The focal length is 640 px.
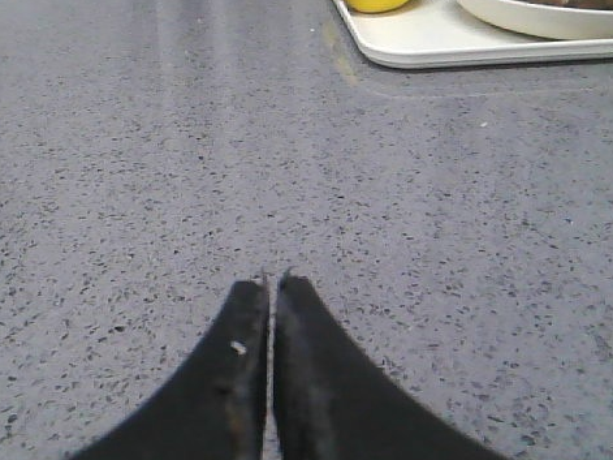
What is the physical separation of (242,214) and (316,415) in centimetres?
19.3

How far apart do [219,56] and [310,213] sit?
0.215m

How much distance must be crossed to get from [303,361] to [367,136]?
246 mm

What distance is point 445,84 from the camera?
15.18 inches

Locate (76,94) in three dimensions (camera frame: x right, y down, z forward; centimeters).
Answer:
(-14.3, -8.3, 38.3)

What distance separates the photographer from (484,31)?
0.472m

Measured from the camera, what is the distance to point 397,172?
0.955 feet

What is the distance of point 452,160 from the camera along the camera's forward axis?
298mm

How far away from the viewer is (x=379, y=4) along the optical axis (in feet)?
1.623

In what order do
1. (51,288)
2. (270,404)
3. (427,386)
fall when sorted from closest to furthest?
(270,404)
(427,386)
(51,288)

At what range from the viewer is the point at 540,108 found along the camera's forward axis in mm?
349

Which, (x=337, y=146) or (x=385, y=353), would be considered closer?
(x=385, y=353)

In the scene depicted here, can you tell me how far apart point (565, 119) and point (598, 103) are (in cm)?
3.3

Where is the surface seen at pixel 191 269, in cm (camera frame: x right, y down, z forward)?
(-4.2, 1.4, 23.6)

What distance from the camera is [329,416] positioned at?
7.5 cm

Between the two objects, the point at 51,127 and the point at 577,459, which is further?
the point at 51,127

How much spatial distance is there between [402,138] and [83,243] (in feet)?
0.530

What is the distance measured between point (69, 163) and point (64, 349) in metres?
0.132

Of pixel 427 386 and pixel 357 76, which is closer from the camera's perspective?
pixel 427 386

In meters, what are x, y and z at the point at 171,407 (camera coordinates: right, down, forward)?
(-0.016, 0.021, 0.077)

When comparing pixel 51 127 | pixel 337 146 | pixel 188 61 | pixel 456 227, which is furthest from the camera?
pixel 188 61

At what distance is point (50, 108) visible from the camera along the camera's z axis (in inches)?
14.32

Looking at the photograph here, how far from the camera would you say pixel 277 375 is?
0.112 m
